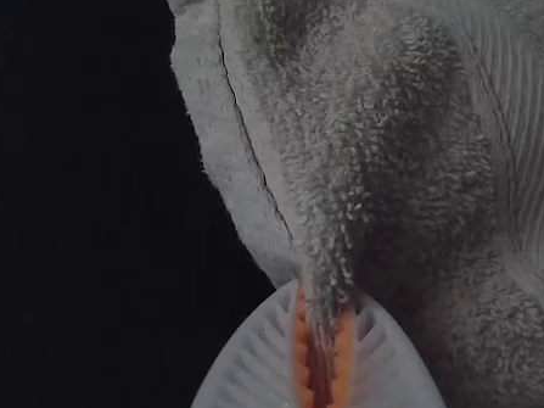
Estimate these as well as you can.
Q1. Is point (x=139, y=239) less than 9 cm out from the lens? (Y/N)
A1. N.

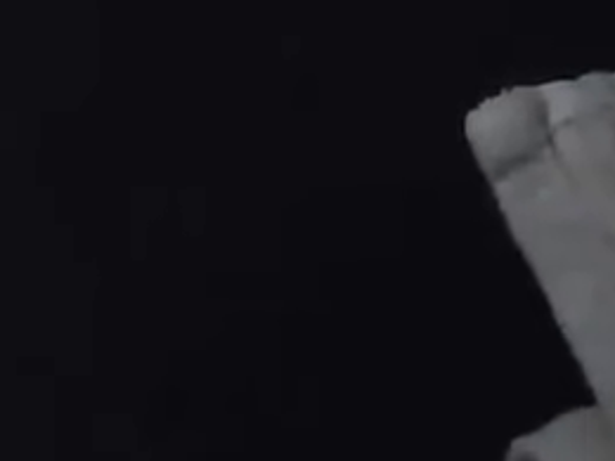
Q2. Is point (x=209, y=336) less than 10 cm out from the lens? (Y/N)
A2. N.

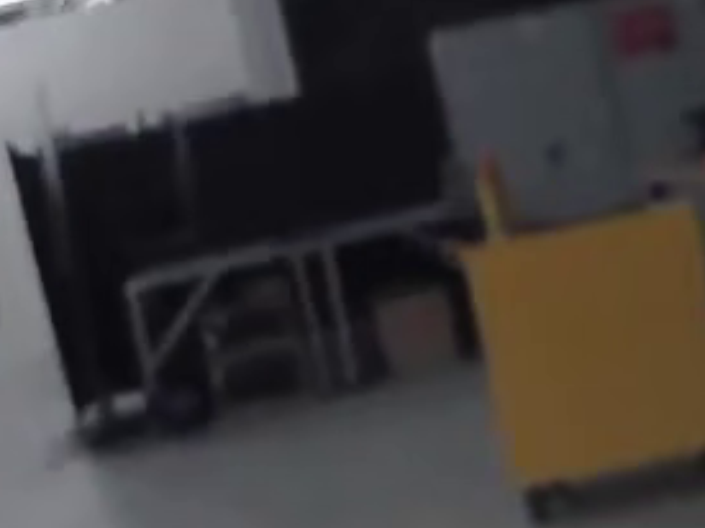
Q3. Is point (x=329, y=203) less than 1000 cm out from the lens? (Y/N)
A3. Y.

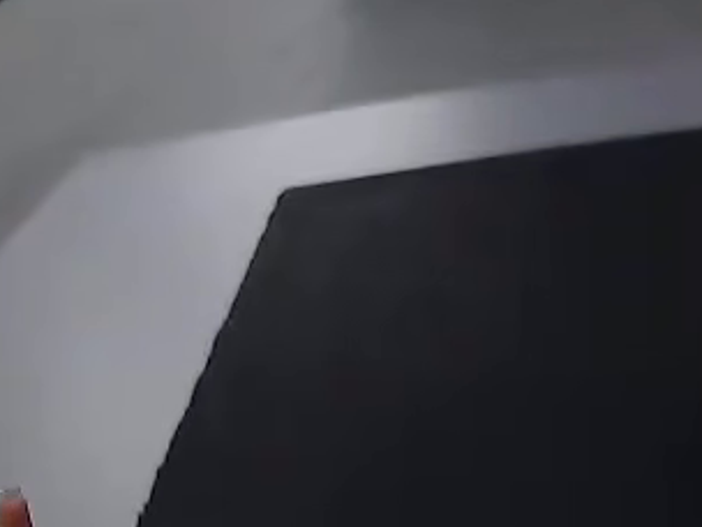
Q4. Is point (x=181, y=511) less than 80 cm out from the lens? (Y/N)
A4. Y.

